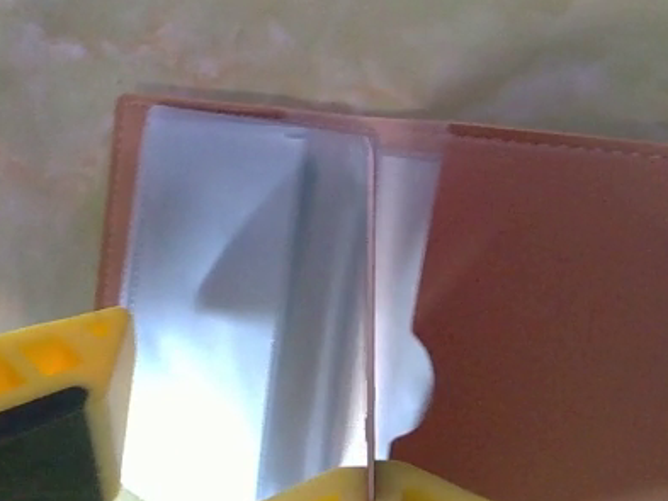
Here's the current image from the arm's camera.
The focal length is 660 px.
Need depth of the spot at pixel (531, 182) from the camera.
around 4.8 inches
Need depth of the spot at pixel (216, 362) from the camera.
around 6.4 inches
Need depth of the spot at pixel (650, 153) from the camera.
around 4.4 inches
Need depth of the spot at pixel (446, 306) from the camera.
around 5.2 inches
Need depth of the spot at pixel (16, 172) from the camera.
around 8.8 inches
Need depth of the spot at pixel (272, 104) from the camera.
around 6.4 inches
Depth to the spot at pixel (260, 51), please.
around 6.5 inches
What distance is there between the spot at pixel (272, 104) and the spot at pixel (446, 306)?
around 2.6 inches
